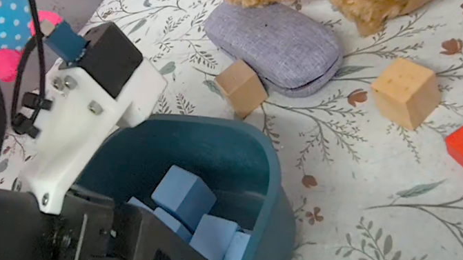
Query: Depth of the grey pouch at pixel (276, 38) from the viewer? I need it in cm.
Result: 37.7cm
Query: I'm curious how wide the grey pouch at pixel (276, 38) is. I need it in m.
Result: 0.062m
